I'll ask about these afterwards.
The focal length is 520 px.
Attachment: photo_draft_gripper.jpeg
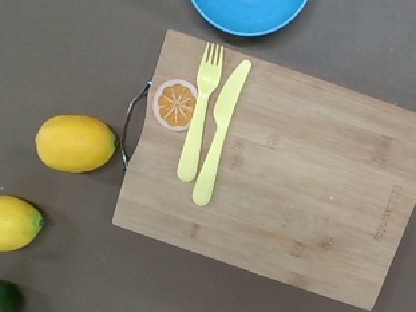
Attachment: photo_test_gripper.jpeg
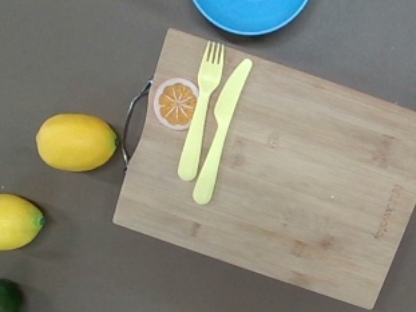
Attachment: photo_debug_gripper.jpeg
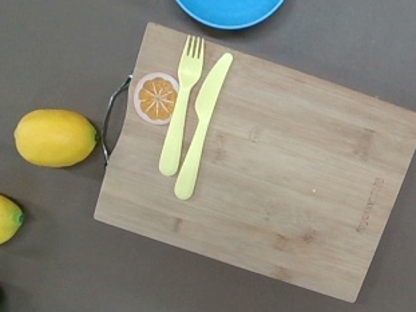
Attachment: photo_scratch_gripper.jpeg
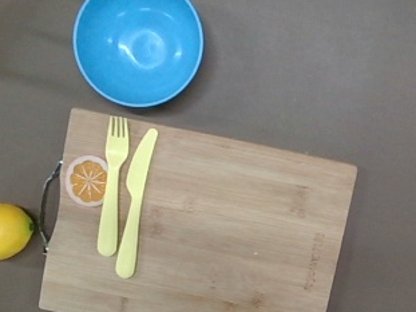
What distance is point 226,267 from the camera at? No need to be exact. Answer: 59 centimetres
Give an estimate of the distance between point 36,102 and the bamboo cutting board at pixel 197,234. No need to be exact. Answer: 24 centimetres
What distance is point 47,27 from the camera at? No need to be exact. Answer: 61 centimetres
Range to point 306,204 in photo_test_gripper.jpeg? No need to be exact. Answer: 59 centimetres
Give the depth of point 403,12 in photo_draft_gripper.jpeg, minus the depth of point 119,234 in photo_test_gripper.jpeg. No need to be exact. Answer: -9 centimetres
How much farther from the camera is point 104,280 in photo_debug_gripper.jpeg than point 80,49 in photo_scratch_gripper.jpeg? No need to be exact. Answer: 9 centimetres
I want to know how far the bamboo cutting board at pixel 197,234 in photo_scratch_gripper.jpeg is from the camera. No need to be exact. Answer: 60 centimetres
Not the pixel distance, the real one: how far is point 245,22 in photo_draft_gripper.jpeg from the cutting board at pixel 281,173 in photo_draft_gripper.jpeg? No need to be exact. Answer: 17 centimetres
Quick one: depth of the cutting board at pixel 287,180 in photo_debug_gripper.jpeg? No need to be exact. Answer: 59 centimetres
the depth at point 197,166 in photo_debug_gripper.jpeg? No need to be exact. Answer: 60 centimetres
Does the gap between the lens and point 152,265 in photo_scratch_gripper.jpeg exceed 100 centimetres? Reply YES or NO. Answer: NO
